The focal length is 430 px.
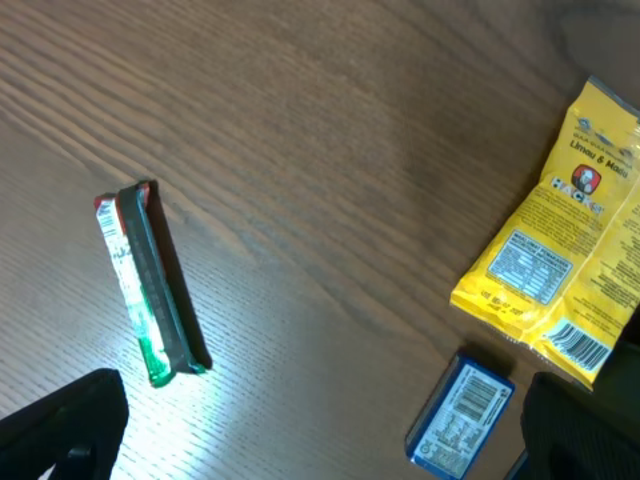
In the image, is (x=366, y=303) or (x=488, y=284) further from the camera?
(x=366, y=303)

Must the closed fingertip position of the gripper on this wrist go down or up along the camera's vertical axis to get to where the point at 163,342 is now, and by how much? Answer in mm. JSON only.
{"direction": "down", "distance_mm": 34}

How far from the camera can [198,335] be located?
0.996 feet

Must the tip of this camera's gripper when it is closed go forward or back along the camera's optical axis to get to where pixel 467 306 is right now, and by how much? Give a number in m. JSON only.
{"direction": "forward", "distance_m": 0.189}

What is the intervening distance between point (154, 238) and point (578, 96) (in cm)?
29.8

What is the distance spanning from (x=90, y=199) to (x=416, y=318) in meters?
0.243

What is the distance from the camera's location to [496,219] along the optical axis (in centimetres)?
29.8

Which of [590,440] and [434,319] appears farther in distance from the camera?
[434,319]

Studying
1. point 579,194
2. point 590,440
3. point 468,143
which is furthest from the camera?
point 468,143

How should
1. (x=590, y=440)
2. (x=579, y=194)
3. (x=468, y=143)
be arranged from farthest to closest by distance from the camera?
1. (x=468, y=143)
2. (x=579, y=194)
3. (x=590, y=440)

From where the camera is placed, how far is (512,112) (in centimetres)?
29.7

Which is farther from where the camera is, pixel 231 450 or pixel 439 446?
pixel 231 450

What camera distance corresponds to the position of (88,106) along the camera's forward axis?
302 millimetres

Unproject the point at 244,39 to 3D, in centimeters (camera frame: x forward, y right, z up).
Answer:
(29.9, -5.2, 13.9)

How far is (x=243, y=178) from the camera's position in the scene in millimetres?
301

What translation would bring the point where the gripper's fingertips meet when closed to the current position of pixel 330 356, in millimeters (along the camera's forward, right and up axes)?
(207, 8, -48)

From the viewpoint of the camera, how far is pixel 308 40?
298 millimetres

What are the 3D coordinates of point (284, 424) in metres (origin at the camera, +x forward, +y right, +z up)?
(0.304, -0.025, -0.130)

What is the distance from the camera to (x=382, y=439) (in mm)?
303

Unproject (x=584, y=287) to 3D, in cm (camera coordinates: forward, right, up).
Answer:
(26.9, 16.6, -3.0)

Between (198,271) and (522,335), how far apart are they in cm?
22.2

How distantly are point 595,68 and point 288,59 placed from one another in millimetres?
211

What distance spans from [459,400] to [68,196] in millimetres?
300

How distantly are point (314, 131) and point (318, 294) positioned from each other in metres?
0.112

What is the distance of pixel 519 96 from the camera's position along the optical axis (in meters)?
0.296

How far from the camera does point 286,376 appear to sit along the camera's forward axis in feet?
0.994

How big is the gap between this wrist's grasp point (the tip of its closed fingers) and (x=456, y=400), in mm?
214
